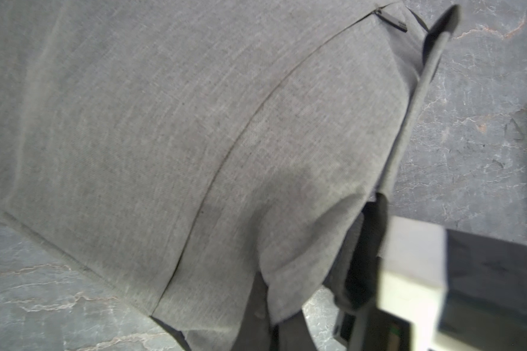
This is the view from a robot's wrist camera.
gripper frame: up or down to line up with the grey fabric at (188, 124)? up
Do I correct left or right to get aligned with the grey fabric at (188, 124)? left
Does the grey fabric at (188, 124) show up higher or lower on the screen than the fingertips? higher
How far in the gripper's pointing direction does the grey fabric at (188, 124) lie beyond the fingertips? 3.7 cm
